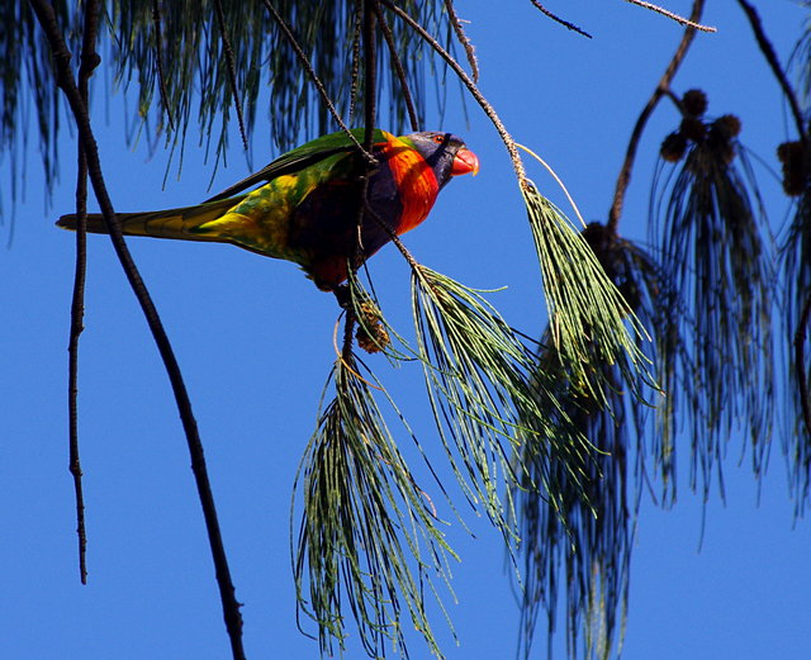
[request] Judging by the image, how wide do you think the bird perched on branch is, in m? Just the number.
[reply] 0.094
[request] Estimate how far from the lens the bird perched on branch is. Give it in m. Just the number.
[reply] 0.942
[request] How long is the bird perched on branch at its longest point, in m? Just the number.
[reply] 0.270
